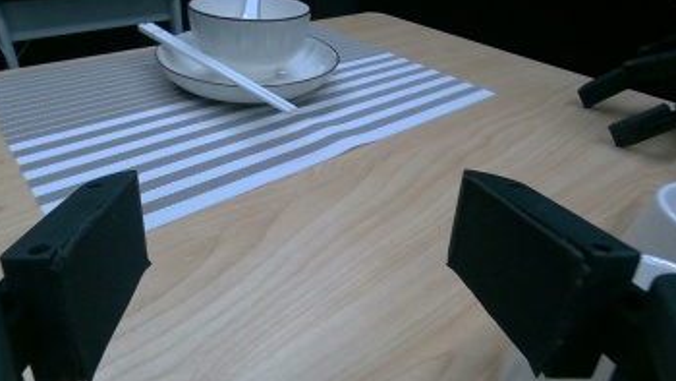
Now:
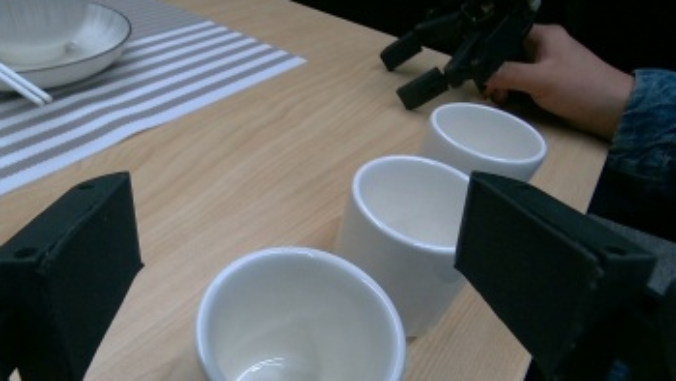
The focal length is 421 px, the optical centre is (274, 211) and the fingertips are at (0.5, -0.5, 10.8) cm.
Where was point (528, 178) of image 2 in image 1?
out of view
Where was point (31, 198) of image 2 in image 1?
[278, 193]
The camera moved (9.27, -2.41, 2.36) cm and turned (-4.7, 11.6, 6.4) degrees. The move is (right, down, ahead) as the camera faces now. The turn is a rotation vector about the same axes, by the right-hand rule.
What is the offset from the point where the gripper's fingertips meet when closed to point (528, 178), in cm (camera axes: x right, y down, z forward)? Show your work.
Match in image 1: out of view, so can't triangulate
Estimated depth ≈ 22.2 cm
Right of the camera = (x − centre x) × depth / focal length = (528 − 274) × 22.2 / 421 = 13.4 cm
Down from the camera = (y − centre y) × depth / focal length = (178 − 211) × 22.2 / 421 = -1.7 cm
From the fingertips = (right, down, depth) − fingertips = (13.4, -1.7, 22.2) − (0.5, -0.5, 10.8) = (12.9, -1.2, 11.4) cm
Between the fingers? no
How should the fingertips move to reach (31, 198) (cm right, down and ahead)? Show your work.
Match in image 1: (278, 193)
Lens distortion: small
With the camera's turn undone = (278, 193) rotated by (4.7, -11.6, -6.4) degrees = (188, 162)
Disparity in x = 188 − 31 = 157 px
Pixels from centre = 188 − 274 = -86 px
Depth = (focal length × move right − pixels from centre × move ahead) / disparity = (421 × 9.27 − (-86) × 2.36) / 157 = (3902.67 − (-202.96)) / 157 = 4105.63 / 157 = 26.2 cm
Right of the camera = (x − centre x) × depth / focal length = (31 − 274) × 26.2 / 421 = -15.1 cm
Down from the camera = (y − centre y) × depth / focal length = (198 − 211) × 26.2 / 421 = -0.8 cm
From the fingertips = (right, down, depth) − fingertips = (-15.1, -0.8, 26.2) − (0.5, -0.5, 10.8) = (-15.6, -0.3, 15.4) cm
Between the fingers? no
